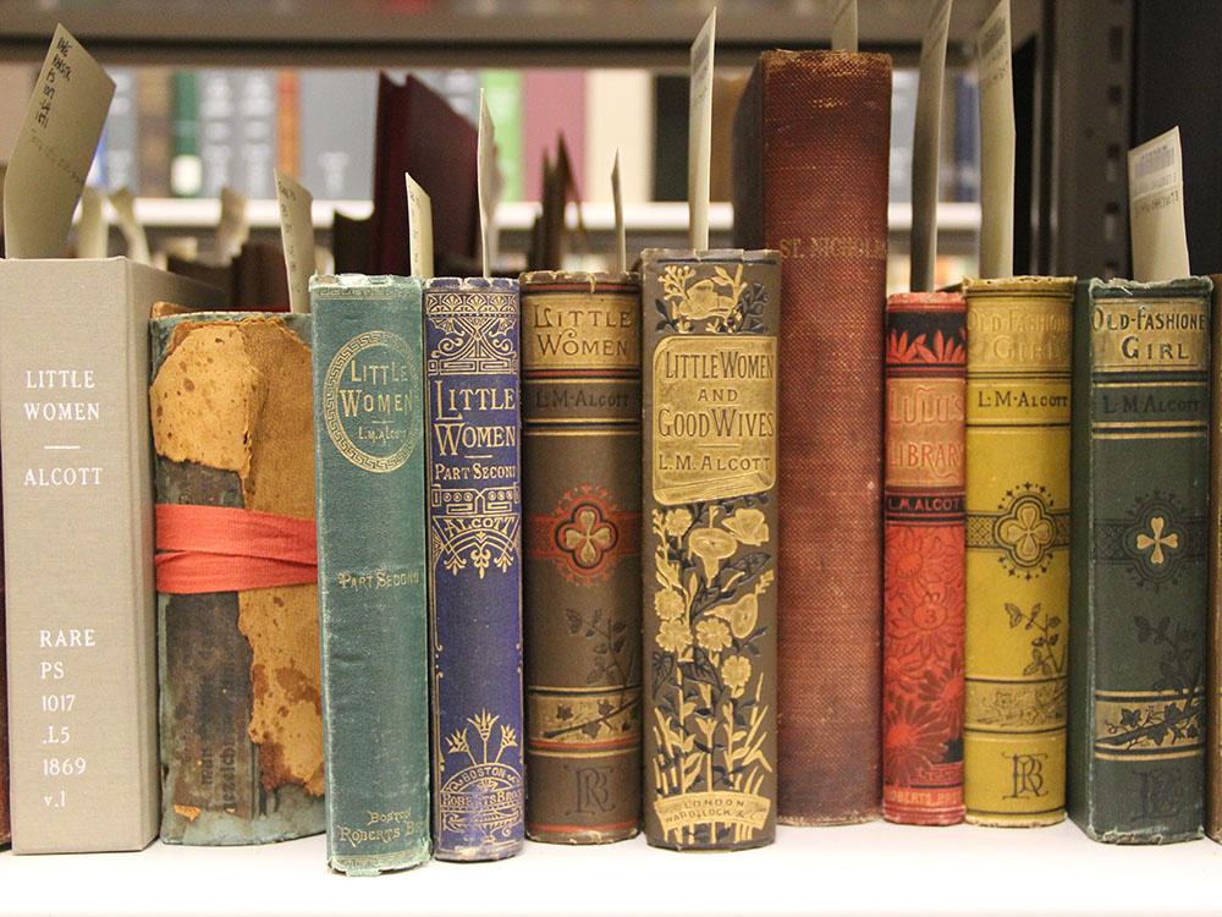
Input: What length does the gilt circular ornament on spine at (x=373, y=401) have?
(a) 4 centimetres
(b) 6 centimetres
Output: (a)
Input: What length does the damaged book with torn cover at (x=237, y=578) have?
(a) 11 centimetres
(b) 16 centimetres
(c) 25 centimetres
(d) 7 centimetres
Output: (b)
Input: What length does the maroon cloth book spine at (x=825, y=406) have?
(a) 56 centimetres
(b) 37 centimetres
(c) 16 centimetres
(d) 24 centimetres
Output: (d)
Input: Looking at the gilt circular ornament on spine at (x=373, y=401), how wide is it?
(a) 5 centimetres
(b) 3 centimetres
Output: (b)
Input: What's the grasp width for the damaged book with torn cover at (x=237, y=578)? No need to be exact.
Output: 5 centimetres.
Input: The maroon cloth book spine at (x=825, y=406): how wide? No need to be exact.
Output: 3 centimetres.
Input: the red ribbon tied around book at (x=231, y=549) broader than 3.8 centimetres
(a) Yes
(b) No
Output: (b)
